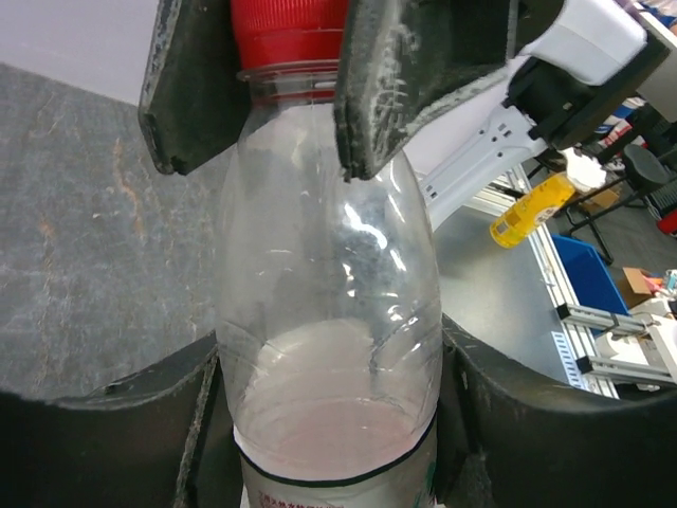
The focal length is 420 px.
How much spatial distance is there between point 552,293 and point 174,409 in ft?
3.056

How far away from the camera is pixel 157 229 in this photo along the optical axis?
0.556 metres

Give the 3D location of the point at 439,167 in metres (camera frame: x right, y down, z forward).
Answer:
(0.115, -0.106, 0.504)

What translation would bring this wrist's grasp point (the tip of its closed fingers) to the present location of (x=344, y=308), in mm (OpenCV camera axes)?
(2, -8, -69)

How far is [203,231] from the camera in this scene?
58.6 cm

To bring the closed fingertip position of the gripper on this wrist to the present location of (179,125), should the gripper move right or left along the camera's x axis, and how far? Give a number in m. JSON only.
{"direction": "left", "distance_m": 0.029}

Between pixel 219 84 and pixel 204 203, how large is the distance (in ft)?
1.831

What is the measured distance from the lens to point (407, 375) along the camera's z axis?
0.295 feet

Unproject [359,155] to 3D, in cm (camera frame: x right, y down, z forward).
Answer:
(0.2, -1.5, 6.3)

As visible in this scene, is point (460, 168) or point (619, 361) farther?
point (619, 361)

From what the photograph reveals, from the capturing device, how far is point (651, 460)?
3.8 cm

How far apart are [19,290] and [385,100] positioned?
20.60 inches

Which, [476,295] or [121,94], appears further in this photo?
[476,295]

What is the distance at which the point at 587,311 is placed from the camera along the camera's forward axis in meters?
0.844

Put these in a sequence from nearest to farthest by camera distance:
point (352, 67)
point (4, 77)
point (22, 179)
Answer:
point (352, 67) < point (22, 179) < point (4, 77)

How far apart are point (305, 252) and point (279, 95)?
0.102 feet

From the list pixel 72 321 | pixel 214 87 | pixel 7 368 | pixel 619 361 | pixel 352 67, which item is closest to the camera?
pixel 352 67

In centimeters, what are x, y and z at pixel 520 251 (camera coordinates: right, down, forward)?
(38.8, -0.9, 90.9)

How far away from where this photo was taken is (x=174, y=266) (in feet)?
1.760

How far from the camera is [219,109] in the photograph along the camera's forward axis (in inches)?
3.42

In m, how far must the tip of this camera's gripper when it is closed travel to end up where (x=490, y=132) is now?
0.382

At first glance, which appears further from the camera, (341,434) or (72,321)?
(72,321)

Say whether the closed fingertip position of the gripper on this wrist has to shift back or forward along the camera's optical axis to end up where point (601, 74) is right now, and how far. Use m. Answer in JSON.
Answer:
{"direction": "forward", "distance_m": 0.222}

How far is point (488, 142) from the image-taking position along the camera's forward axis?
46.0 cm

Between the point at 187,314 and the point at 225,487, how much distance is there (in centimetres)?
44.6

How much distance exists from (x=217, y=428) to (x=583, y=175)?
0.805m

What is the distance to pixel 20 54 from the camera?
618mm
